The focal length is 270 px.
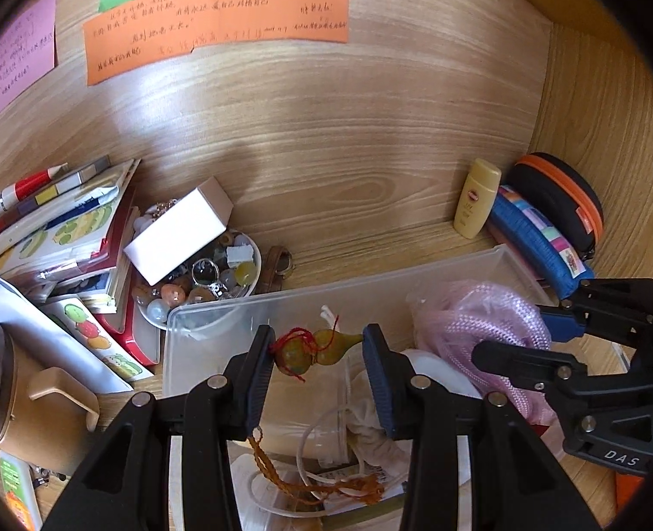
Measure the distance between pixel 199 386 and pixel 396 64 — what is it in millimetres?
251

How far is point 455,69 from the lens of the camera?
18.2 centimetres

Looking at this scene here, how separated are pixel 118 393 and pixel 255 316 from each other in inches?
6.04

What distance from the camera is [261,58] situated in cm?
14.3

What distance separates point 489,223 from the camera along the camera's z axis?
11.75 inches

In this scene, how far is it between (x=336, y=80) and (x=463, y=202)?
8.37 inches

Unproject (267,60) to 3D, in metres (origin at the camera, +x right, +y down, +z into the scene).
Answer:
(-0.041, -0.147, 0.145)

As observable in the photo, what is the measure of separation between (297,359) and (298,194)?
0.166 metres

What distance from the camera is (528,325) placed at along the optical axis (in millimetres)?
89

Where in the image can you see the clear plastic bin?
(278, 306)

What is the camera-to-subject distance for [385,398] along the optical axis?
7.5 cm

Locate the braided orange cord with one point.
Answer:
[273, 476]

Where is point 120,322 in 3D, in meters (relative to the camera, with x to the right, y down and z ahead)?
(-0.136, 0.038, 0.134)

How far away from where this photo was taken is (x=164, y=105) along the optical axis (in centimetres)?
13.9

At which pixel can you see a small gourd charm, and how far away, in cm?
(316,353), 10.4 cm

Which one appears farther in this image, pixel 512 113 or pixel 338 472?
pixel 512 113

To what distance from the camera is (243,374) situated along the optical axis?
81 millimetres

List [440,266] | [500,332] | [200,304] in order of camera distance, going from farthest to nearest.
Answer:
1. [440,266]
2. [200,304]
3. [500,332]

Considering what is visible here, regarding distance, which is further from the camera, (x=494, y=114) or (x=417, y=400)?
(x=494, y=114)

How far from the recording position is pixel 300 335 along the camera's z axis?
105 millimetres
